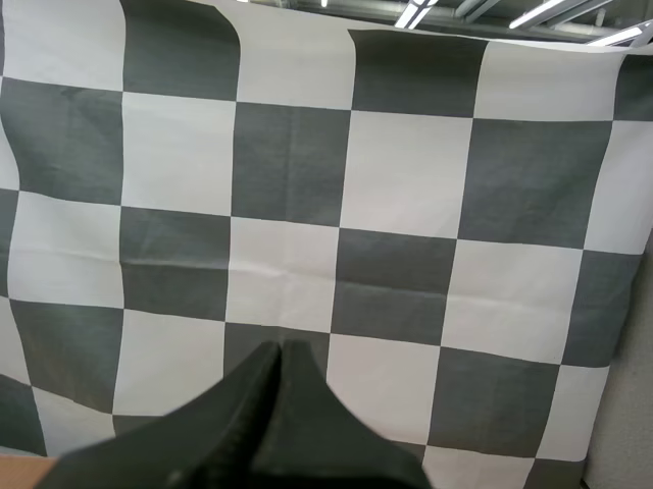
what's the real distance the spot at pixel (10, 234) to the spot at pixel (586, 181)
Use cm.
Answer: 77.7 cm
Depth to the spot at pixel (586, 181), please. Use cm.
Answer: 49.8 cm
How far does the camera sit from the spot at pixel (347, 157), in cm?
Answer: 50.1 cm
The spot at pixel (347, 157) from the spot at pixel (288, 48), distance, in cm?
Answer: 14.8 cm
Is the spot at pixel (288, 48) in front of the spot at pixel (10, 234), as seen from the camera?
Answer: yes
What's the distance from my viewpoint to the spot at pixel (595, 383), in cm?
Answer: 54.0 cm
i need the depth for the spot at pixel (511, 304)
Use cm.
Answer: 52.7 cm
